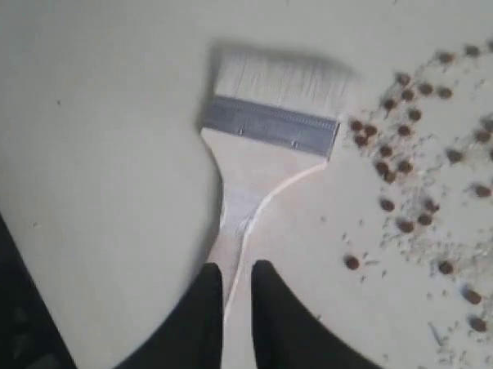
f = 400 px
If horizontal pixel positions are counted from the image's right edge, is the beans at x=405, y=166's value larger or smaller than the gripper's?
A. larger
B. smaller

B.

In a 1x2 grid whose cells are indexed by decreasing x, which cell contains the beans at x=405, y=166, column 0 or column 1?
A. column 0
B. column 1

A.

